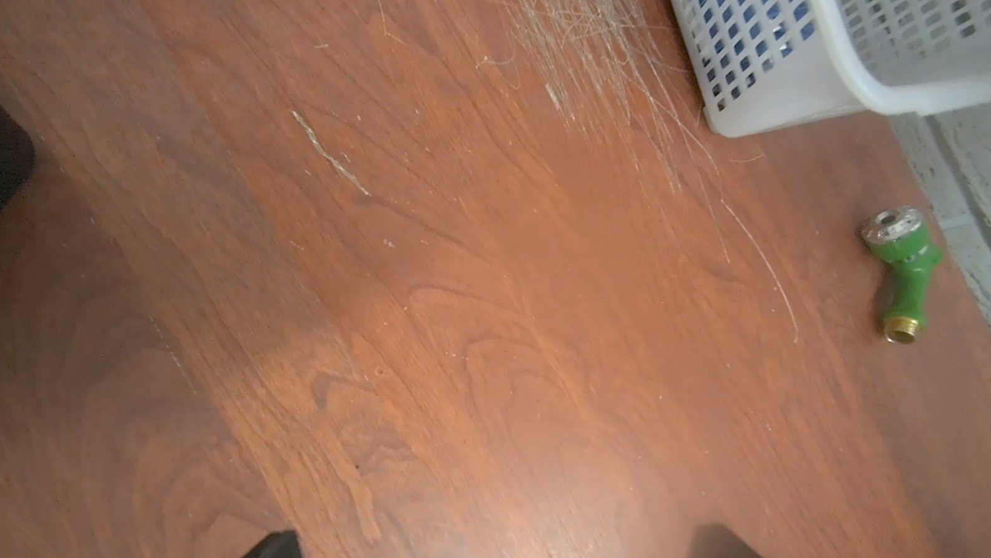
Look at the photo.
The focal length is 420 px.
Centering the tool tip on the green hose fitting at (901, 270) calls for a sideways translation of 34.1 cm to the right.
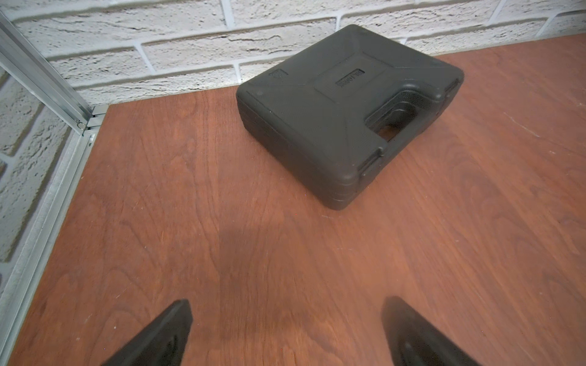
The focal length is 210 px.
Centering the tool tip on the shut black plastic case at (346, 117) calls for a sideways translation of 6.1 cm to the right.
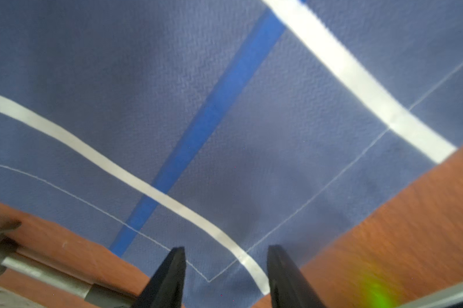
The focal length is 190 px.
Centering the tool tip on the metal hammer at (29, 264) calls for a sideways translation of 16.0 cm to the left.
